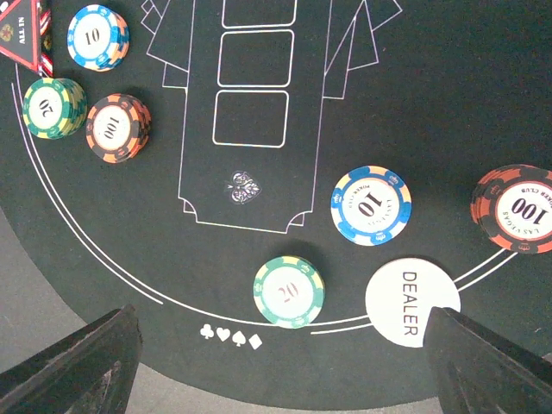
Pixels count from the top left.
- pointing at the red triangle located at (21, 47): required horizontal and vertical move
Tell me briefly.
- 182 mm left and 70 mm up in the tool frame.
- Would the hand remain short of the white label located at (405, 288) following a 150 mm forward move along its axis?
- no
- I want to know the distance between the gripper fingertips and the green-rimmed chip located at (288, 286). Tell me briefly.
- It's 90 mm.
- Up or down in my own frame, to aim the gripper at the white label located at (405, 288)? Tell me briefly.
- The gripper should go down.
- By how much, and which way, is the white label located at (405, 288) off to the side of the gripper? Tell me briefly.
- Approximately 67 mm right.
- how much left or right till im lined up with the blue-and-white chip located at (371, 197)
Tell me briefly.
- 46 mm right, approximately.
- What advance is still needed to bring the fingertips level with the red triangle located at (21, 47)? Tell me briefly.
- 185 mm along the approach axis.
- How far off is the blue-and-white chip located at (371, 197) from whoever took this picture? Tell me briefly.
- Looks like 172 mm.
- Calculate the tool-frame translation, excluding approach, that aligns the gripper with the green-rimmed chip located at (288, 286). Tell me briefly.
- You'd move 5 mm right and 48 mm down.
